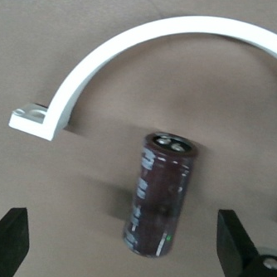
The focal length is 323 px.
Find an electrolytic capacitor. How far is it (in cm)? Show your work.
Pixel: (159, 193)
Opposite edges: (147, 256), (173, 135)
Size in the image = √((173 - 147)² + (256 - 135)²) = 124 px
Physical size ≈ 6.7 cm
Depth = focal length × physical size / size in the image = 323 × 6.7 / 124 = 17.5 cm
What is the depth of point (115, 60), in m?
0.18
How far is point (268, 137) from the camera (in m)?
0.17
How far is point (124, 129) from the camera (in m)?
0.18
